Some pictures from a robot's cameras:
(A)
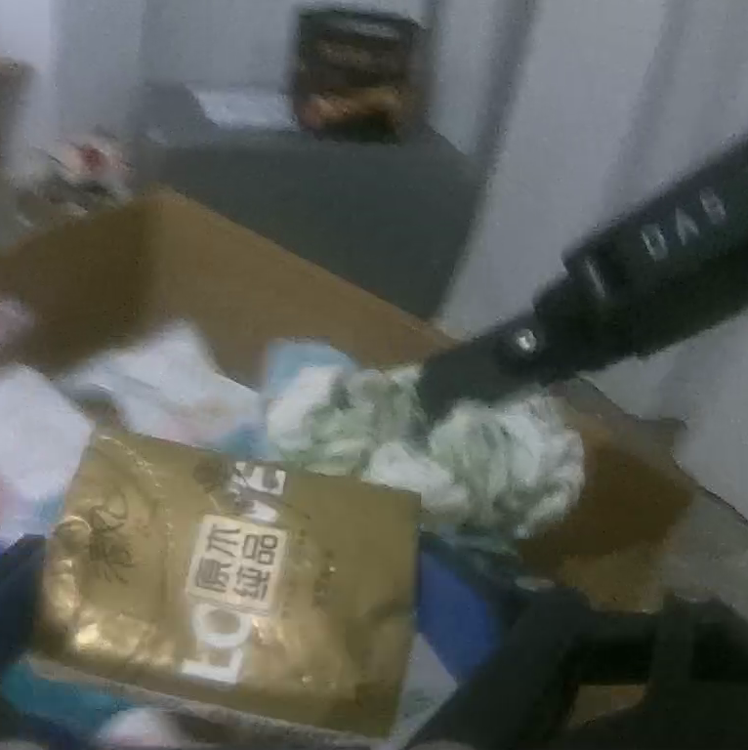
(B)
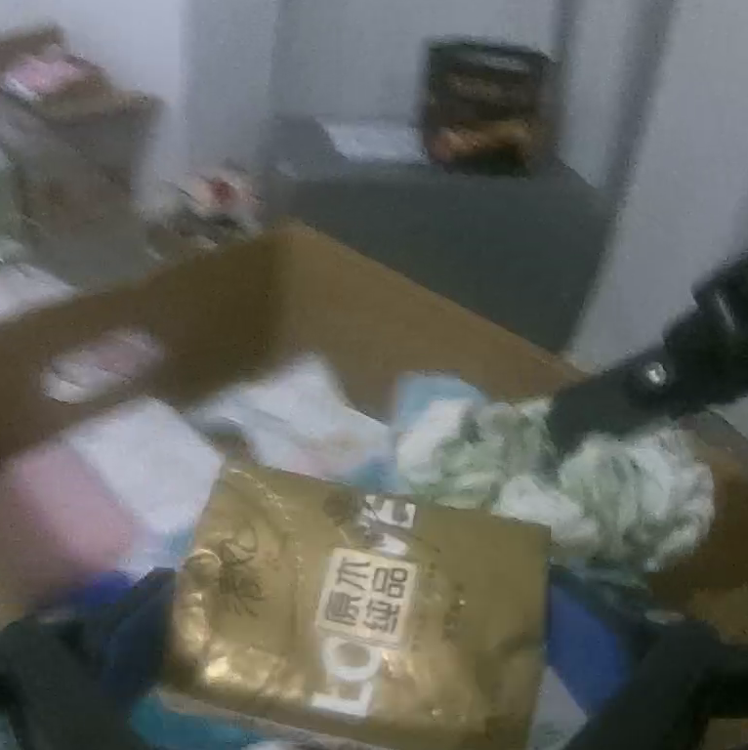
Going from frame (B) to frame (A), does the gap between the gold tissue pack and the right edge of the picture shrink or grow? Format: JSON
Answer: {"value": "grow"}
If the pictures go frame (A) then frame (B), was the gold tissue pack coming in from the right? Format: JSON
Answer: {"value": "no"}
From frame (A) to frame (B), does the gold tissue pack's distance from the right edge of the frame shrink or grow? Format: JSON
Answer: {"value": "shrink"}
